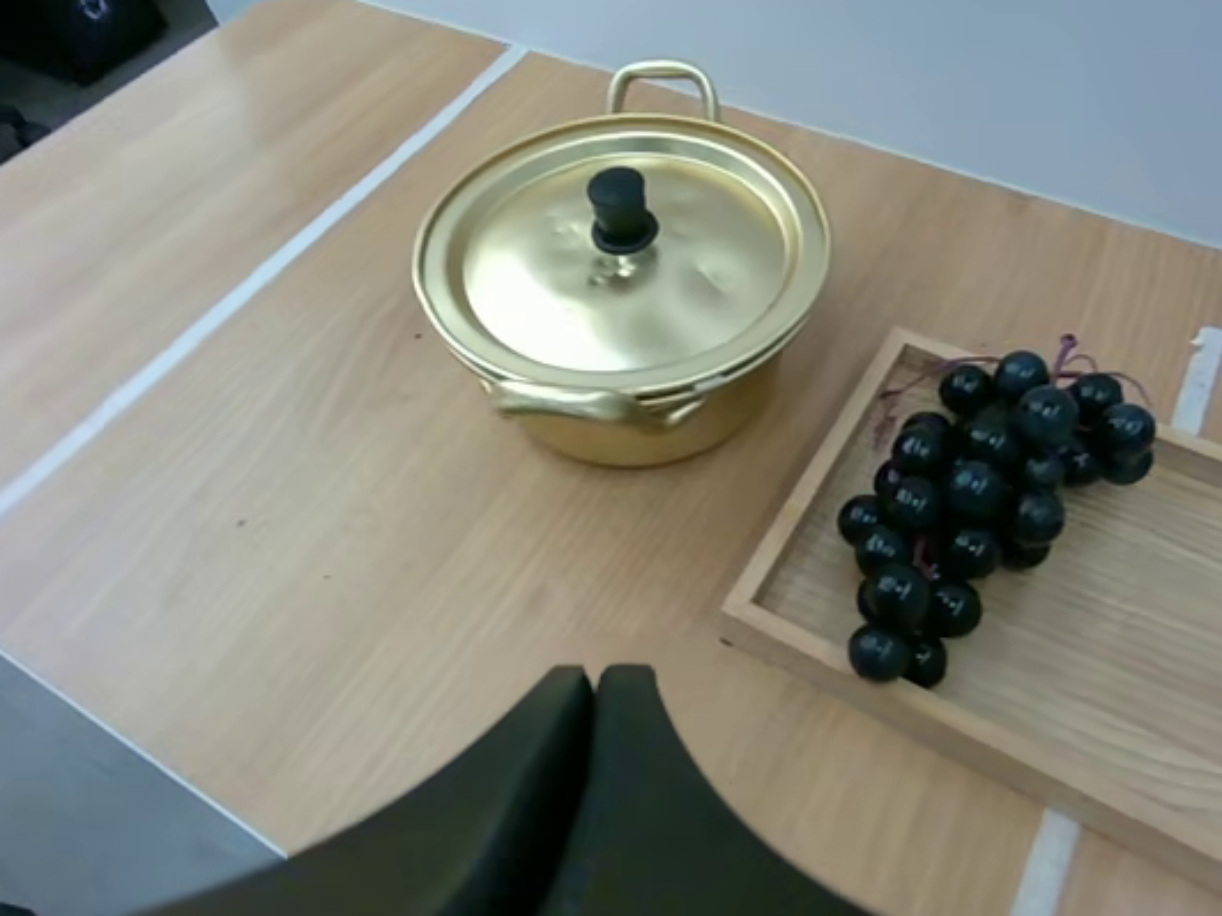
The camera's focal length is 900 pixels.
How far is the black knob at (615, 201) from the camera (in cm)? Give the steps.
True size ≈ 3.3 cm
Opposite edges: (605, 169), (632, 252)
Size in pixels = √((632 - 605)² + (252 - 169)²) = 87 px
Depth = focal length · true size / size in pixels = 900 · 3.3 / 87 = 34.1 cm
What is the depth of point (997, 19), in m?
0.425
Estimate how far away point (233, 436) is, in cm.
41.2
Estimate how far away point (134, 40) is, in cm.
214.0
